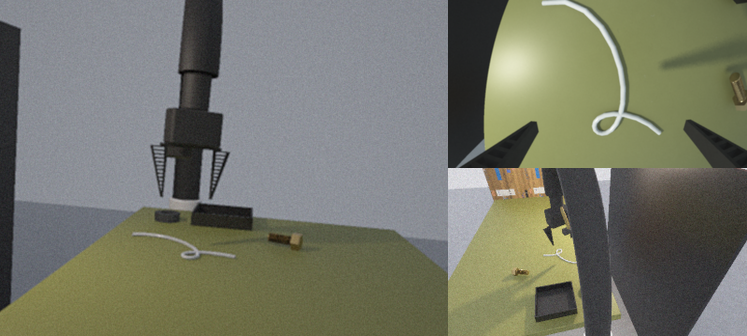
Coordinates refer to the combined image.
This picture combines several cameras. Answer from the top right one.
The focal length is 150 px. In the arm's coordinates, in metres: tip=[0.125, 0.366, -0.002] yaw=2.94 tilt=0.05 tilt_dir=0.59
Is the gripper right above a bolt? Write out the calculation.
Bolt: at (739, 93)
Spot straight below the gripper: (609, 81)
Offset right in the picture ≈ 0.200 m
Offset up in the picture ≈ -0.012 m
Picture right, in the arm's axes = (cos(yaw), sin(yaw)) = (cos(2.94), sin(2.94)) = (-0.980, 0.200)
Picture up, in the arm's axes = (-sin(yaw), cos(yaw)) = (-0.200, -0.980)
Move = offset right * picture right + offset up * picture up = 0.200 * (-0.980, 0.200) + (-0.012) * (-0.200, -0.980) = (-0.194, 0.052) m
New position = tip + move = (0.125, 0.366) + (-0.194, 0.052) = (-0.069, 0.418) m
Length of the move = sqrt((-0.194)^2 + 0.052^2) = 0.201 m
Lined up (within 0.02 m)? 0.201 >= 0.02, so no
